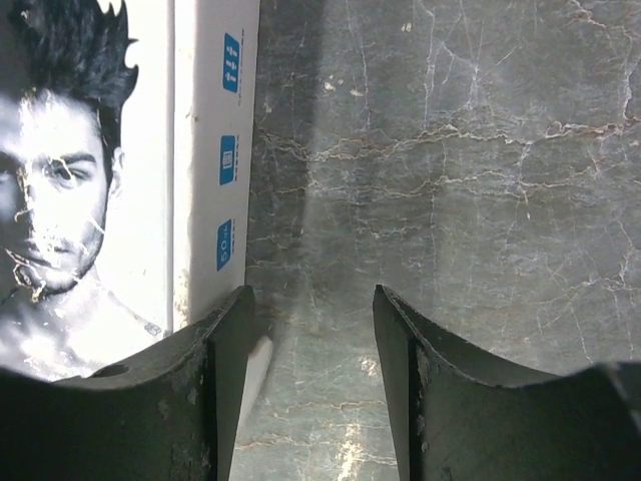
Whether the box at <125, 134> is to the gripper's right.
No
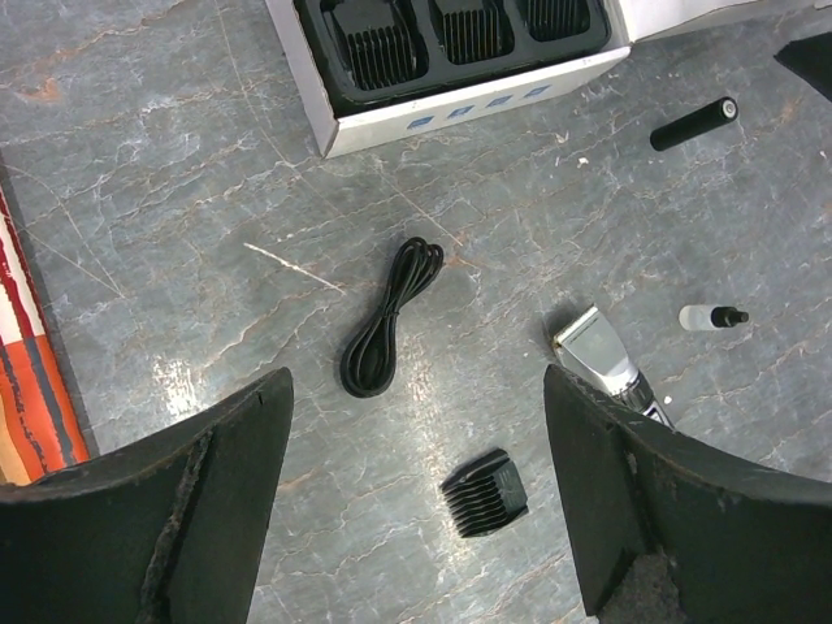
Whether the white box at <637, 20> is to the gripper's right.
Yes
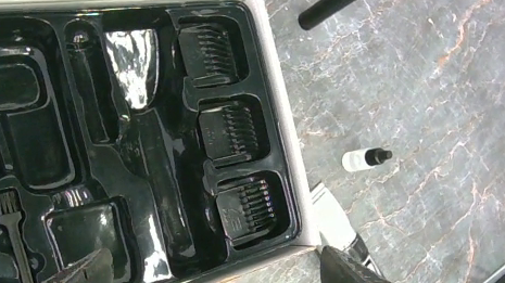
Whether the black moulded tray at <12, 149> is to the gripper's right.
No
